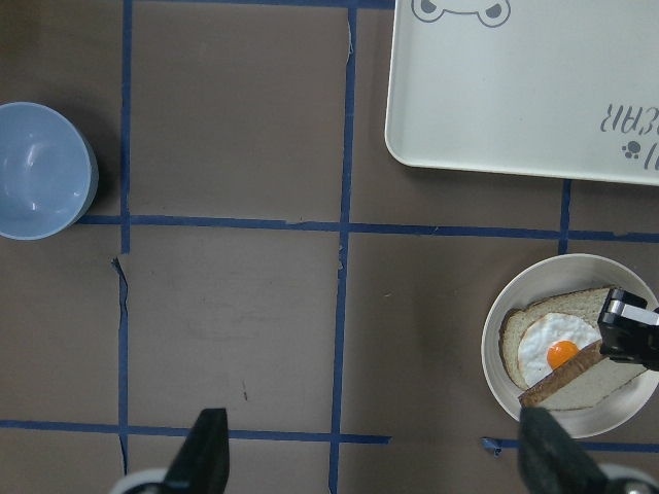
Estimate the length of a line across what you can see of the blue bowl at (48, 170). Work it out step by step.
Physical size ≈ 12.7 cm
Edge pixels: (48, 108), (48, 235)
Apparent size = 235 − 108 = 127 px
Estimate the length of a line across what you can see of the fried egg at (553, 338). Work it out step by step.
Physical size ≈ 8.2 cm
Edge pixels: (518, 364), (582, 319)
Apparent size = √((582 − 518)² + (364 − 319)²) = 78 px
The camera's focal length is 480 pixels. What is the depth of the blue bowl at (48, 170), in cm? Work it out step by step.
Depth = focal length × physical size ÷ apparent size = 480 × 12.7 ÷ 127 = 48.0 cm
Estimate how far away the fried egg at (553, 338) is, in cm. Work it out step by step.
Depth = focal length × physical size ÷ apparent size = 480 × 8.2 ÷ 78 = 50.5 cm
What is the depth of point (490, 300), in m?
0.527
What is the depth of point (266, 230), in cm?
52.3
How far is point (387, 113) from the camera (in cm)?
50.3
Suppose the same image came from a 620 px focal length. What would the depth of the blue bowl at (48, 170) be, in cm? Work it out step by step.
Depth = focal length × physical size ÷ apparent size = 620 × 12.7 ÷ 127 = 62.0 cm
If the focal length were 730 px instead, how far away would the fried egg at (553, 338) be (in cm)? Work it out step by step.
Depth = focal length × physical size ÷ apparent size = 730 × 8.2 ÷ 78 = 76.7 cm
